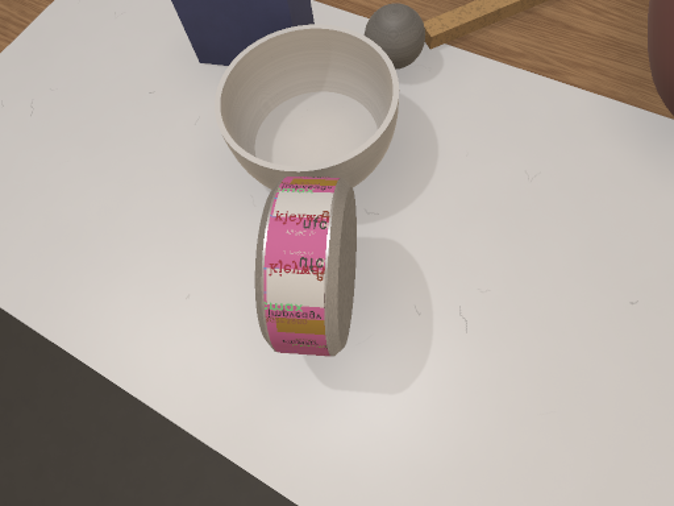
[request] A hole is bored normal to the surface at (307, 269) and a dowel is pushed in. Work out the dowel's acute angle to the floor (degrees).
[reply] 66 degrees
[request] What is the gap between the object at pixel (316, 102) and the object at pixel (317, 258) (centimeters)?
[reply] 0.8 centimetres
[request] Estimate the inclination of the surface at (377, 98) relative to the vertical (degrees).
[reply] 17 degrees
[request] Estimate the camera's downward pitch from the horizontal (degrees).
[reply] 65 degrees
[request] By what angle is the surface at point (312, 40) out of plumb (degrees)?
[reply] 2 degrees
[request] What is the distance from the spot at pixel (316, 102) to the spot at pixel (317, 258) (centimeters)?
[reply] 17.1 centimetres
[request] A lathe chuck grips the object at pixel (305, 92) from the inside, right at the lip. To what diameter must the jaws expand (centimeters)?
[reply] 9.8 centimetres
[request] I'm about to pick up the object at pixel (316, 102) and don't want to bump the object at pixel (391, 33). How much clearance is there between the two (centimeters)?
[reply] 1.3 centimetres
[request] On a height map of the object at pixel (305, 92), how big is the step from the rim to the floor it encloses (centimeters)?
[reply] 4.4 centimetres
